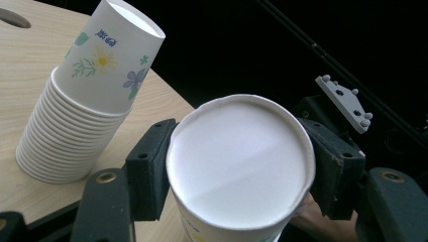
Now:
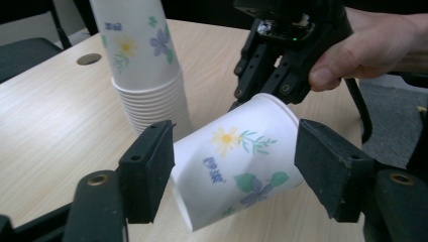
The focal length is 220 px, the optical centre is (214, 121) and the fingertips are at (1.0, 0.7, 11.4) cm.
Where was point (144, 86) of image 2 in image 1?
[88, 103]
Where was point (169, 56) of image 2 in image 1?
[132, 93]
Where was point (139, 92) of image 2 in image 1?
[77, 105]
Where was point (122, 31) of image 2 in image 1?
[112, 48]
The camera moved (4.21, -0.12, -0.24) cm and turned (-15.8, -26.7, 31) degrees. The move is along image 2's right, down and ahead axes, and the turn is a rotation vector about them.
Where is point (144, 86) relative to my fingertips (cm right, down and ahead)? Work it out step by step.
In image 1: (88, 103)
Lens distortion: small
Corrected for the turn = (88, 103) rotated by (15.8, 26.7, -31) degrees = (189, 84)
Parallax in x = 189 − 144 = 45 px
Pixels from centre = 189 − 214 = -25 px
Depth = (focal length × move right − pixels from centre × move ahead) ÷ parallax = (220 × 4.21 − (-25) × (-0.24)) ÷ 45 = (926.2 − 6) ÷ 45 = 920.2 ÷ 45 = 20.4 cm
Right of the camera = (x − centre x) × depth ÷ focal length = (144 − 214) × 20.4 ÷ 220 = -6.5 cm
Down from the camera = (y − centre y) × depth ÷ focal length = (86 − 121) × 20.4 ÷ 220 = -3.2 cm
From the fingertips = (right, down, depth) − fingertips = (-6.5, -3.2, 20.4) − (1.0, 0.7, 11.4) = (-7.5, -3.9, 9.0) cm
If I closed now, would that point be between the fingertips? no
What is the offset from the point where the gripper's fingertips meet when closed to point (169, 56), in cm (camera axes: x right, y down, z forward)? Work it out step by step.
In image 1: (132, 93)
Lens distortion: small
Corrected for the turn = (132, 93) rotated by (15.8, 26.7, -31) degrees = (214, 54)
Parallax in x = 214 − 169 = 45 px
Pixels from centre = 214 − 214 = 0 px
Depth = (focal length × move right − pixels from centre × move ahead) ÷ parallax = (220 × 4.21 − 0 × (-0.24)) ÷ 45 = (926.2 − 0) ÷ 45 = 926.2 ÷ 45 = 20.6 cm
Right of the camera = (x − centre x) × depth ÷ focal length = (169 − 214) × 20.6 ÷ 220 = -4.2 cm
Down from the camera = (y − centre y) × depth ÷ focal length = (56 − 121) × 20.6 ÷ 220 = -6.1 cm
From the fingertips = (right, down, depth) − fingertips = (-4.2, -6.1, 20.6) − (1.0, 0.7, 11.4) = (-5.2, -6.8, 9.2) cm
If I closed now, would that point be between the fingertips? no
